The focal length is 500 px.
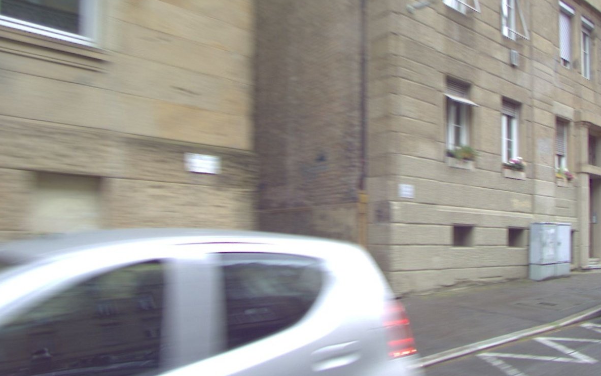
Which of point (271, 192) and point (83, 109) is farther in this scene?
point (271, 192)

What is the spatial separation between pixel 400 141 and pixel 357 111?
47.2 inches

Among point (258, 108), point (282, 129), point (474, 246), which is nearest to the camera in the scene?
point (474, 246)

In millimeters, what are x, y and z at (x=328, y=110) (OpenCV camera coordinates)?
(603, -1559, 10674)

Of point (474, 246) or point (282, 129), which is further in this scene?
point (282, 129)

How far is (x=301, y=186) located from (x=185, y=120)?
482cm

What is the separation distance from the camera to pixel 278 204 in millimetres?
11932

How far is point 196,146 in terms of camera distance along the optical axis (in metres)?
6.71

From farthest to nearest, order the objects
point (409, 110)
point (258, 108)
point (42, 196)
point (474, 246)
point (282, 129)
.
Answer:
1. point (258, 108)
2. point (282, 129)
3. point (474, 246)
4. point (409, 110)
5. point (42, 196)

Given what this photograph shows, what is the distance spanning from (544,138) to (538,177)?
1.07 meters

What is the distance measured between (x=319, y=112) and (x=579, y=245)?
8365 mm

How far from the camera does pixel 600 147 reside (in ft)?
49.1

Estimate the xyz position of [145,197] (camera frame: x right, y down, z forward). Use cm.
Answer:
(-188, 12, 628)

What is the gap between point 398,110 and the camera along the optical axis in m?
9.28

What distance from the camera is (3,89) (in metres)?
5.51

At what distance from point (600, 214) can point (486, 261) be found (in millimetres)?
6629

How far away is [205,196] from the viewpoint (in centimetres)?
673

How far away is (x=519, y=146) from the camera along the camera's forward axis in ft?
40.1

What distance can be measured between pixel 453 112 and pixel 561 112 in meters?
4.39

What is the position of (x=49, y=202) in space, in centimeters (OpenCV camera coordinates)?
(-280, 16, 583)

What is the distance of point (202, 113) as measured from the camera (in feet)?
22.5

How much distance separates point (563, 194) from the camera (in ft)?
43.2

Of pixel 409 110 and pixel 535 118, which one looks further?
pixel 535 118
